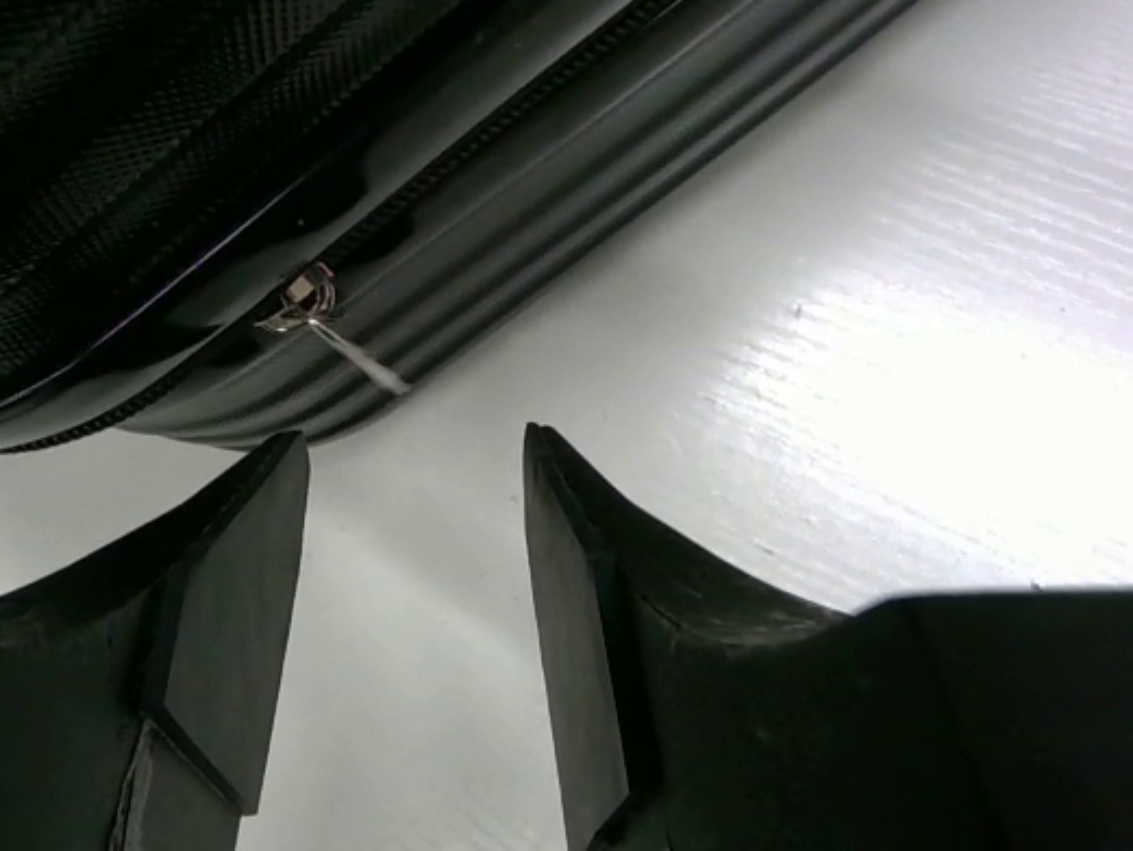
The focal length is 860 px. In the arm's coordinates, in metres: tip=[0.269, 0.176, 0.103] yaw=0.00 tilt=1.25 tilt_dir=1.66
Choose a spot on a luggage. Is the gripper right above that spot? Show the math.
Luggage: pixel (170, 122)
Where the gripper would land: (504, 516)
Gap right in the picture ≈ -0.010 m
Gap up in the picture ≈ 0.025 m
Picture right, in the arm's axes = (cos(yaw), sin(yaw)) = (cos(0.00), sin(0.00)) = (1.000, 0.000)
Picture up, in the arm's axes = (-sin(yaw), cos(yaw)) = (0.000, 1.000)
Move = gap right × picture right + gap up × picture up = -0.010 × (1.000, 0.000) + 0.025 × (0.000, 1.000) = (-0.010, 0.025) m
New position = tip + move = (0.269, 0.176) + (-0.010, 0.025) = (0.259, 0.201) m
Distance to move = √((-0.010)² + 0.025²) = 0.027 m
Lined up (within 0.02 m)? 0.027 ≥ 0.02, so no
